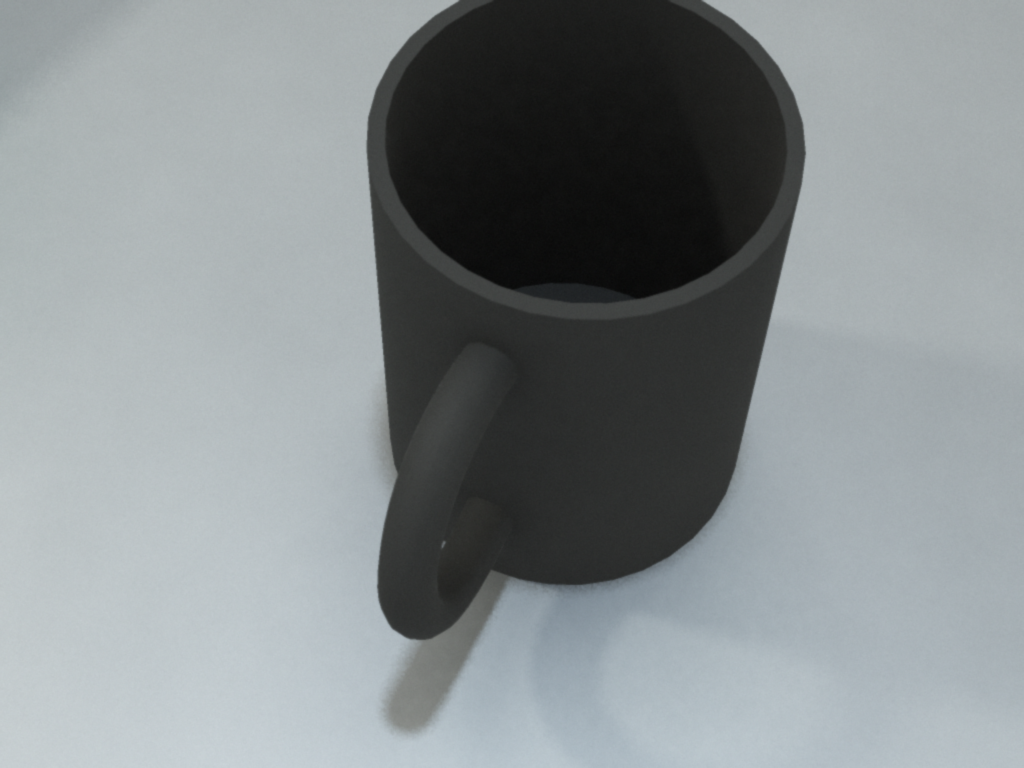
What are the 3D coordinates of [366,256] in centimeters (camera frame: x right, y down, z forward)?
(-3.1, -2.8, 42.0)

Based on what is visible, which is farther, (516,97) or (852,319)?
(852,319)

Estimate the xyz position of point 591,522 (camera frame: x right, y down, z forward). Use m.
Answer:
(0.015, 0.025, 0.357)

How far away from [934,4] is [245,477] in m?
0.200

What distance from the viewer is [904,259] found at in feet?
1.382

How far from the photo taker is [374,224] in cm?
32.5

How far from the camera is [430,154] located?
1.156 ft

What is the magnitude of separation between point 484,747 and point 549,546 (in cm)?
3.9

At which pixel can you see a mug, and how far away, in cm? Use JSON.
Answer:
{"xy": [570, 211], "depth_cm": 39.0}

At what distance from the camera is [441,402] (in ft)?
0.998

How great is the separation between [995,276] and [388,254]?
0.160 meters

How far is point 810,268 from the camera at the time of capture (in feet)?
1.377

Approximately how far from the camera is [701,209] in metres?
0.370

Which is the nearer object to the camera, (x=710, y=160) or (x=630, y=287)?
(x=710, y=160)

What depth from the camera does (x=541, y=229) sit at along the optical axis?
395mm

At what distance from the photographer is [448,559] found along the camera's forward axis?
352 millimetres

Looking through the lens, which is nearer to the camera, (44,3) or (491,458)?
(491,458)

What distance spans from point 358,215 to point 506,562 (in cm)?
9.3
